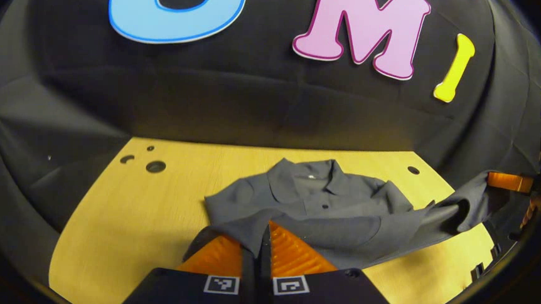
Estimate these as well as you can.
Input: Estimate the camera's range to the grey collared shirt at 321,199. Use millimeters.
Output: About 456 millimeters
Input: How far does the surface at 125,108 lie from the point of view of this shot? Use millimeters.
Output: About 414 millimeters
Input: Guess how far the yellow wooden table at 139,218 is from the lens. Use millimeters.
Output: About 329 millimeters
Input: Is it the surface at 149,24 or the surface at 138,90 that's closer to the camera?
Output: The surface at 149,24
